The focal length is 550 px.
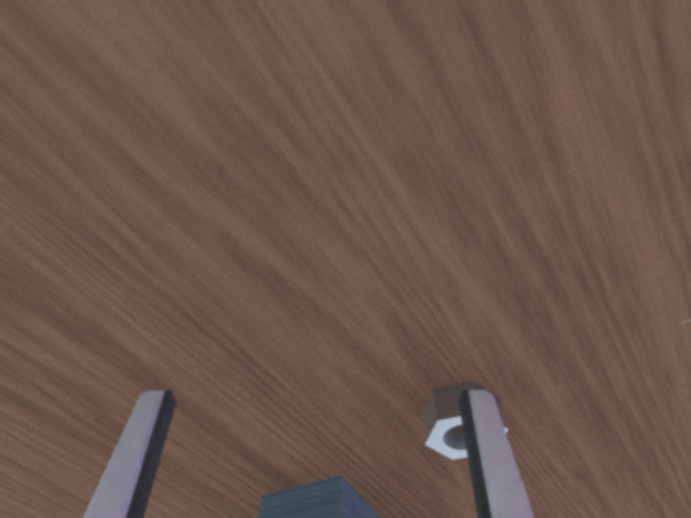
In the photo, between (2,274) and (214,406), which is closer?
(2,274)

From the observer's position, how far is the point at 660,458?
170mm

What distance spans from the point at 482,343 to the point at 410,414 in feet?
0.11

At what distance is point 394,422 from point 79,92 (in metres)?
0.12

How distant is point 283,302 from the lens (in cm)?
12.8

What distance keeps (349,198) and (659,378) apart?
10.0 centimetres

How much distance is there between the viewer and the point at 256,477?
17.7cm

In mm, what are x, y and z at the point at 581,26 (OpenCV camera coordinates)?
(38, -38, 89)

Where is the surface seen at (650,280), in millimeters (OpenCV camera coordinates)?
(69, 5, 124)

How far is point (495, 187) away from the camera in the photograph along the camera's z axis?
0.355ft

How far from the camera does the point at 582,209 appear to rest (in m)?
0.11

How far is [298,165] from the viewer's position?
0.10 m

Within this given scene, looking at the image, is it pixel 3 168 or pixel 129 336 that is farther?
pixel 129 336

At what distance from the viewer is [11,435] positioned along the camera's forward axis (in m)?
0.16

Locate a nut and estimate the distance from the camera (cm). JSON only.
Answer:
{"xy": [447, 417], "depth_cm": 14.0}

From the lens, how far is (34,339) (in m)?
0.14

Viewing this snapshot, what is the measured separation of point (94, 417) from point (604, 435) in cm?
14.9
